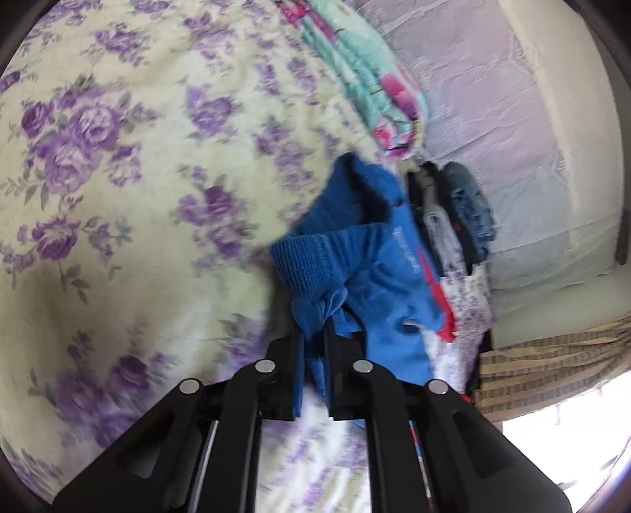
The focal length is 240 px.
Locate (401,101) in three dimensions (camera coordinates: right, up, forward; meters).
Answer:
(0.166, 0.294, 0.359)

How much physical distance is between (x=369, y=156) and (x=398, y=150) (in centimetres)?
13.3

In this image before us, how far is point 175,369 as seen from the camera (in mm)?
81

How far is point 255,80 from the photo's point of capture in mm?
173

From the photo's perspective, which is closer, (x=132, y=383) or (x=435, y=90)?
(x=132, y=383)

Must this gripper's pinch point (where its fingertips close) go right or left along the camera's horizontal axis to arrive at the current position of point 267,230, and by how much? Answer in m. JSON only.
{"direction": "left", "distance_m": 0.027}

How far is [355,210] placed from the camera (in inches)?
8.39

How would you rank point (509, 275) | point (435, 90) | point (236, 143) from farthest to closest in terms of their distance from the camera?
point (509, 275) > point (435, 90) > point (236, 143)

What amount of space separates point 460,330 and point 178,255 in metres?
1.09

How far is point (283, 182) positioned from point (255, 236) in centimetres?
5.7

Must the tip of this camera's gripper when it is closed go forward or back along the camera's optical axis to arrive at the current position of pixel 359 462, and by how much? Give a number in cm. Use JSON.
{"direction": "forward", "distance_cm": 4.7}

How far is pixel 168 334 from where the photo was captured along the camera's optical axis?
0.08 metres

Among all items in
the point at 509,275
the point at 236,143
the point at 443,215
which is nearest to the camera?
the point at 236,143

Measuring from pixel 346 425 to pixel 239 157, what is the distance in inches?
8.94

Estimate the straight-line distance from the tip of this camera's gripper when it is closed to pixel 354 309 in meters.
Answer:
0.03

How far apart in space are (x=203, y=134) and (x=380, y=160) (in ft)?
1.11

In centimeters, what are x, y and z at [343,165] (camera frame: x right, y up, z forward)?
(3.4, 10.3, 24.9)

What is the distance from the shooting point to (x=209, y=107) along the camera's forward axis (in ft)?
0.42

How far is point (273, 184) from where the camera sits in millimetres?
163

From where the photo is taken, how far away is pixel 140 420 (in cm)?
4.4

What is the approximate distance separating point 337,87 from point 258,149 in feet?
0.96

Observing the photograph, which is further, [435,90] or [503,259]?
[503,259]

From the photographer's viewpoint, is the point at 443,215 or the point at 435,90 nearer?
the point at 443,215

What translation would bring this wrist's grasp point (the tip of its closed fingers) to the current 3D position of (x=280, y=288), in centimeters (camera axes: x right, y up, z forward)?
(-1.9, 1.8, 1.2)

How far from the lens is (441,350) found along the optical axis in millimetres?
547

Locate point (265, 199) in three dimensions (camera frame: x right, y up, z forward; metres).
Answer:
(-0.031, 0.039, 0.153)

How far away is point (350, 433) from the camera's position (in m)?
0.18
